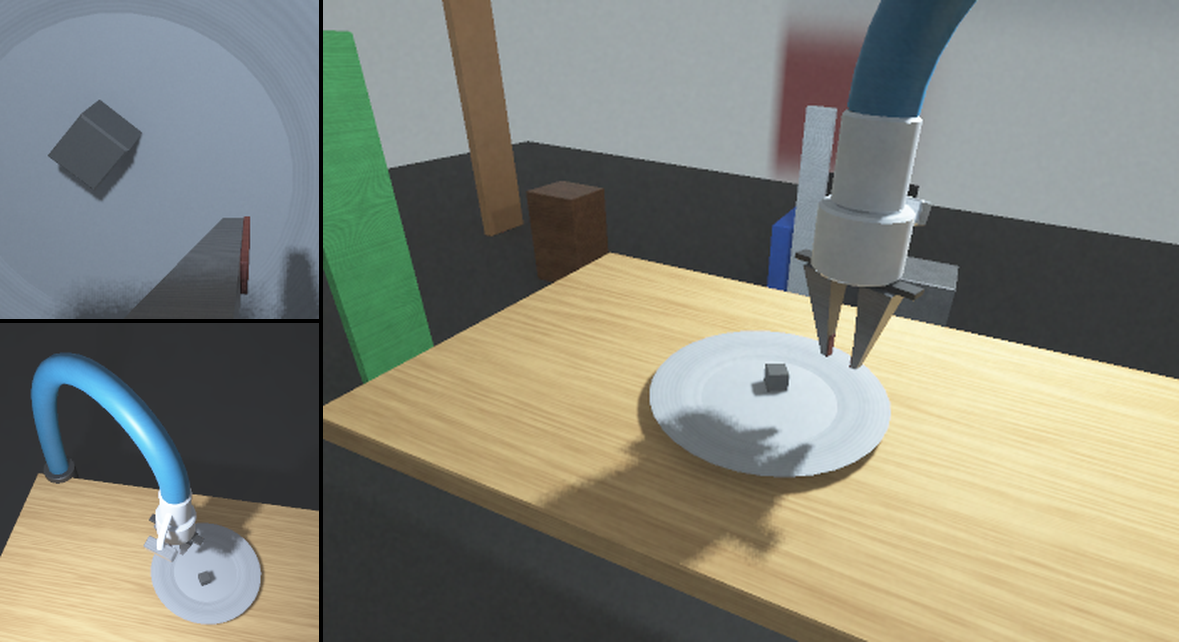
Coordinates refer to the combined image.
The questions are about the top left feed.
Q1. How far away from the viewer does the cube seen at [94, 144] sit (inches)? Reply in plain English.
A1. Seen from the camera, the cube seen at [94, 144] lies at a depth of 7.7 in.

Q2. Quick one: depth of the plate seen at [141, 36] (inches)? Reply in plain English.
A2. Measured from the camera, the plate seen at [141, 36] is 7.8 in away.

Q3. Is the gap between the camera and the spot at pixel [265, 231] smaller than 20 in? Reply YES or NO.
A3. YES.

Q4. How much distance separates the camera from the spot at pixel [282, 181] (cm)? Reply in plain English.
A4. The z-distance from the camera to the spot at pixel [282, 181] is 21.1 cm.

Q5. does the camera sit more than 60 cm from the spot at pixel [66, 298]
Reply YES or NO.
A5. NO.

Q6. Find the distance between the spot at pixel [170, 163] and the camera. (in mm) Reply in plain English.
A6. Relative to the camera, the spot at pixel [170, 163] sits at a depth of 218 mm.

